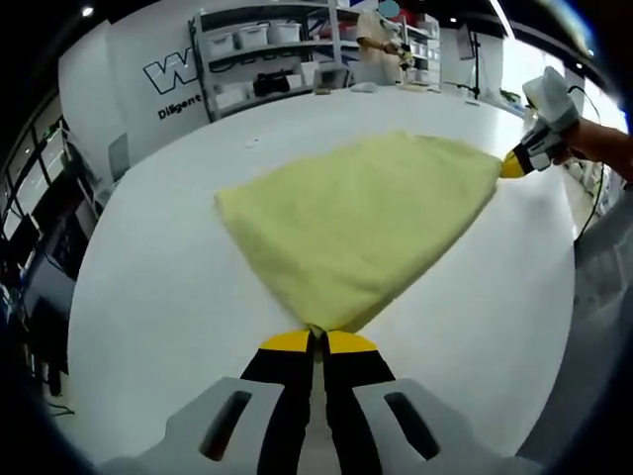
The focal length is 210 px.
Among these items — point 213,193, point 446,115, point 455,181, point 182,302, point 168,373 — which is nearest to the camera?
point 168,373

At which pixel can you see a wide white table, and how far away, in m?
(148, 287), 0.162 m

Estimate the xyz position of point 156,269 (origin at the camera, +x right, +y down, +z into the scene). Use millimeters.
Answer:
(-183, 36, 179)

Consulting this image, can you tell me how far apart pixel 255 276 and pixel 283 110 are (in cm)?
68.9

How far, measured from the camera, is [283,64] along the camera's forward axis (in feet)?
6.690

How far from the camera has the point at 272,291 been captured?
149 millimetres

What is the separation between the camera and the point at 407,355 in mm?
107

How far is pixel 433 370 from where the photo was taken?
96 mm

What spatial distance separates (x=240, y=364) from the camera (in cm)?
11.3

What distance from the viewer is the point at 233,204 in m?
0.227

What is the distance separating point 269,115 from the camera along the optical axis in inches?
24.22

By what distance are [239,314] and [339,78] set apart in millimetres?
2123

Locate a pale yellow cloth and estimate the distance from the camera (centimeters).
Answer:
(356, 223), 18.0 centimeters

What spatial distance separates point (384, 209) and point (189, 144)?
664 millimetres

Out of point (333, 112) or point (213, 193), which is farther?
point (333, 112)

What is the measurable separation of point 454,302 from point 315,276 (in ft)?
0.346

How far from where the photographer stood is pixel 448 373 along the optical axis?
0.092m

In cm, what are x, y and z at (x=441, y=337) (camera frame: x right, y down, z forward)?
(8.0, 6.7, 11.0)

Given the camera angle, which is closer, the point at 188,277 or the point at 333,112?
the point at 188,277
